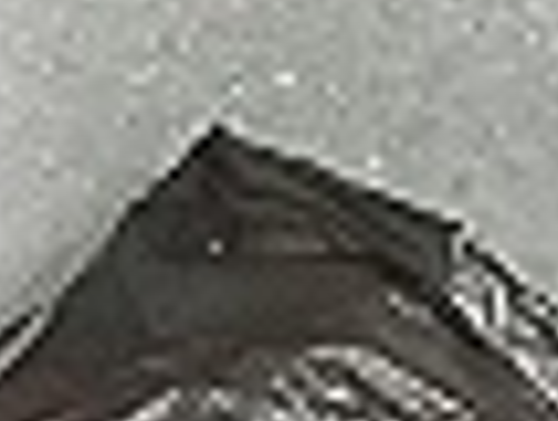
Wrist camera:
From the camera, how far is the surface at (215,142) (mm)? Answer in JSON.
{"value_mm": 439}
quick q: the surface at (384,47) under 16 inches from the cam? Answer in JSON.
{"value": false}
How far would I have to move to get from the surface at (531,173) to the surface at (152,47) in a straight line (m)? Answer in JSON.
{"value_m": 0.265}
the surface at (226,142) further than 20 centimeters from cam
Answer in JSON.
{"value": true}
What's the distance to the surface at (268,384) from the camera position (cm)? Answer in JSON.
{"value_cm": 28.9}
